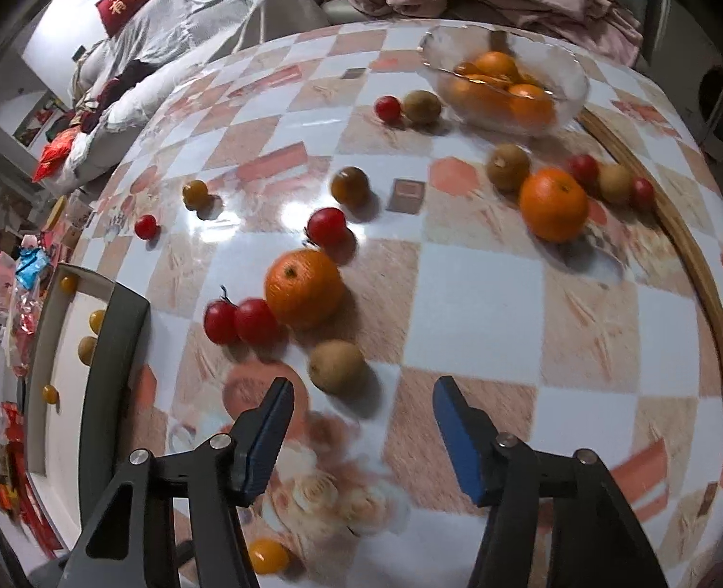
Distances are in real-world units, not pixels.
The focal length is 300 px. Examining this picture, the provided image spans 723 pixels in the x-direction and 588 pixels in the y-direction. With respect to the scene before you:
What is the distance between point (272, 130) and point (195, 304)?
157 mm

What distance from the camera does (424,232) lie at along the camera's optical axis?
0.499 feet

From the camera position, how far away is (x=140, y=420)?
15.0 centimetres

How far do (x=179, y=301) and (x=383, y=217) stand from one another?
145mm

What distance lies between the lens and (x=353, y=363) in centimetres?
11.7

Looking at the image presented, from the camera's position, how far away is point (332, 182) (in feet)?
0.515

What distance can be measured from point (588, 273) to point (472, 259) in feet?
0.225

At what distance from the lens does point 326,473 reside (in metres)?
0.119

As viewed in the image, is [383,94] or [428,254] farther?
[383,94]

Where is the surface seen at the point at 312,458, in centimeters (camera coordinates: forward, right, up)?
(12.3, -2.3, -7.8)

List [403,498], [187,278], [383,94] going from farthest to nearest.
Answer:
[383,94]
[187,278]
[403,498]

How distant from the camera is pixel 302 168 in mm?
189

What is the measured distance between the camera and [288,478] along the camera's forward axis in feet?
0.399

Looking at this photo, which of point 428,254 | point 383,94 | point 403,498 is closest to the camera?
point 403,498

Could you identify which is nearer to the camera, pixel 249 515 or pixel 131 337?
pixel 249 515

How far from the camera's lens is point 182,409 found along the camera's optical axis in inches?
5.76

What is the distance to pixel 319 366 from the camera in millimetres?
117

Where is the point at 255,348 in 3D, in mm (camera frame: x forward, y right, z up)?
(150, -57, -29)

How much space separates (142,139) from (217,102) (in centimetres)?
16.5

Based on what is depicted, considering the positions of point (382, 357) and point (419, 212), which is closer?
point (382, 357)

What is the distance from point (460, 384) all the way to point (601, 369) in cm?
7.7

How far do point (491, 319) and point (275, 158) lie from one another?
0.185m

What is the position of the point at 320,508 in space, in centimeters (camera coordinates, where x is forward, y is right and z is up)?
(11.3, -2.0, -10.2)
